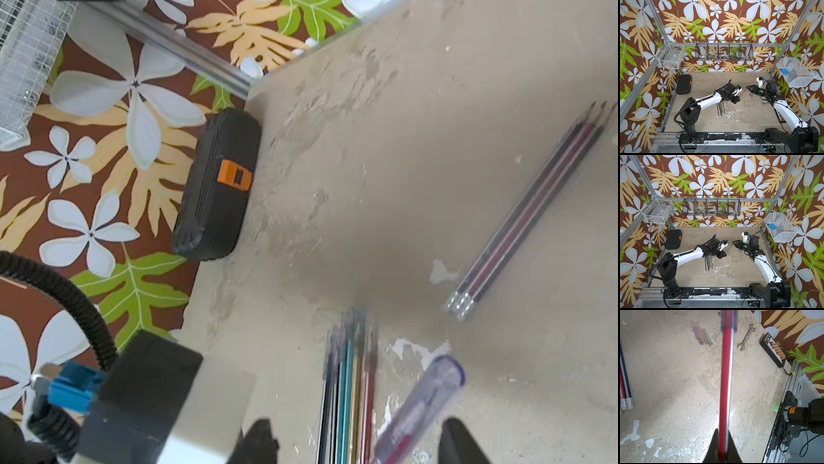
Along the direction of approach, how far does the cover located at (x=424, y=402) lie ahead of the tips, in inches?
0.8 inches
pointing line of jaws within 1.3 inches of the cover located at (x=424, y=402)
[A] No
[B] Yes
B
